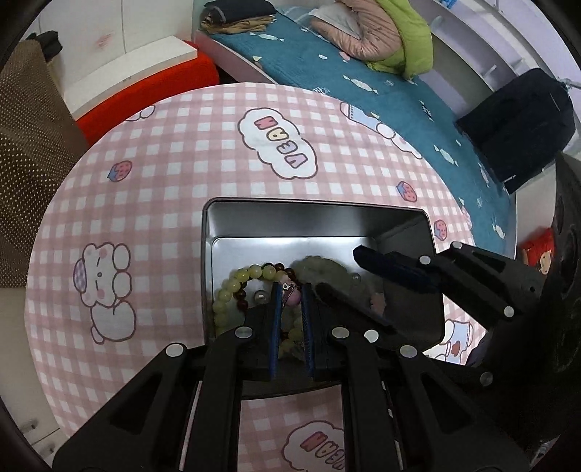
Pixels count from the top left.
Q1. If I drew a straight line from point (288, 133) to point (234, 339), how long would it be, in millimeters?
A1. 196

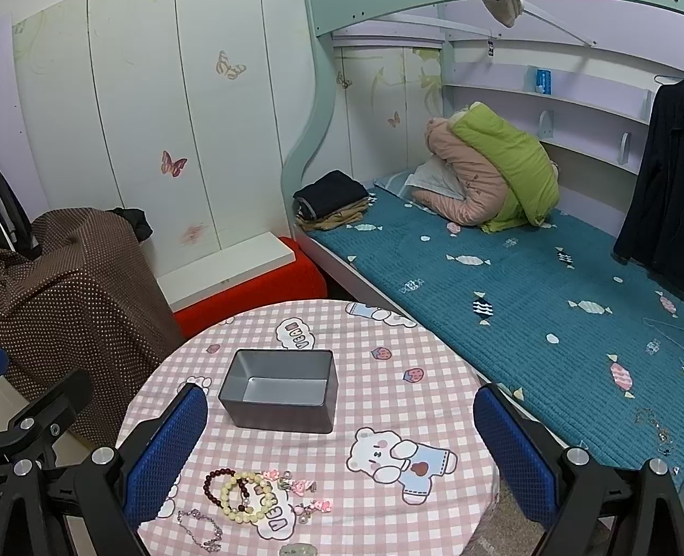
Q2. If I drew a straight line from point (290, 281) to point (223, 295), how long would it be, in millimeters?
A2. 301

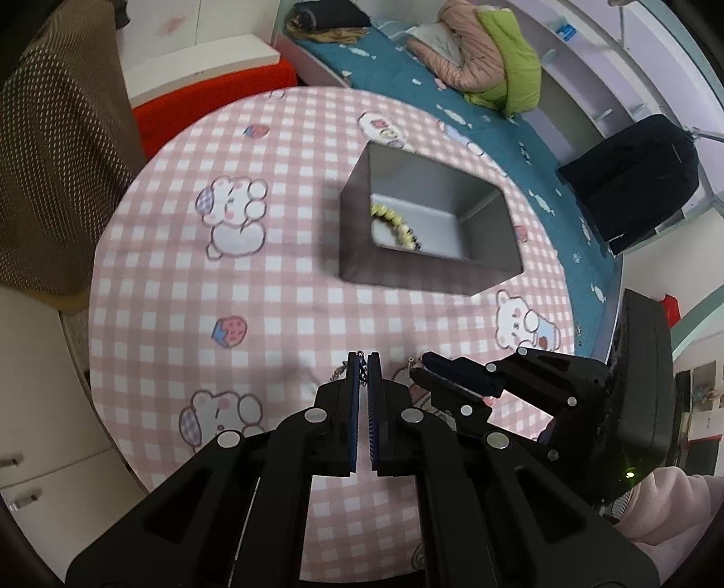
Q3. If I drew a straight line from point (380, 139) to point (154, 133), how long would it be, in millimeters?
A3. 908

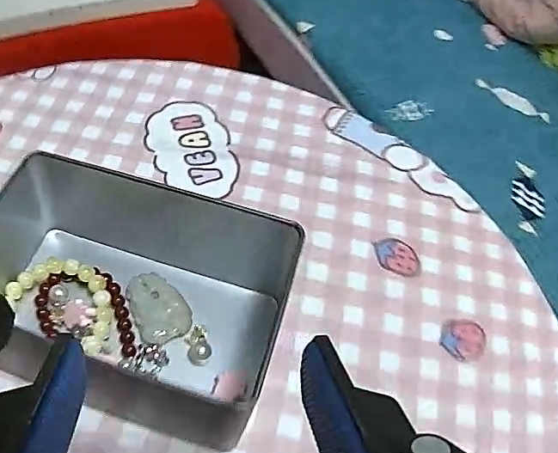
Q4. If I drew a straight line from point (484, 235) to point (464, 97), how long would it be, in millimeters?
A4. 700

